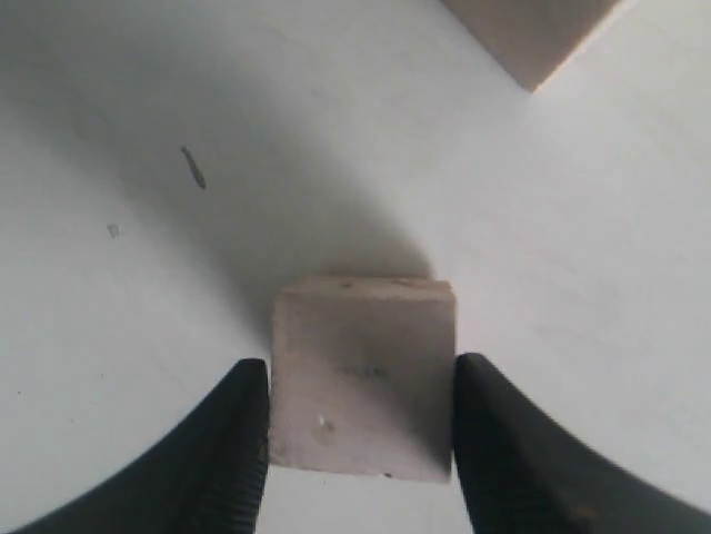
Which is closer: the point at (x=399, y=388), the point at (x=693, y=189)? Use a full sentence.
Between the point at (x=399, y=388) and the point at (x=693, y=189), the one more in the foreground is the point at (x=399, y=388).
Quick one: the point at (x=629, y=152) or the point at (x=58, y=438), which is farther out from the camera? Use a full sentence.
Between the point at (x=58, y=438) and the point at (x=629, y=152), the greater distance from the camera belongs to the point at (x=58, y=438).
Let me know the depth of the point at (x=144, y=22). Use a full sentence.
The camera is separated from the point at (x=144, y=22) by 16.2 cm.
For my depth test, please say which of the point at (x=173, y=495) and the point at (x=164, y=78) is the farther object. Use a full sentence.
For the point at (x=173, y=495) versus the point at (x=164, y=78), the deeper object is the point at (x=164, y=78).
Please determine how far apart the point at (x=629, y=152) and the point at (x=399, y=388) are. Use a full sentence.
From the point at (x=629, y=152) to the point at (x=399, y=388) it is 9.3 cm.
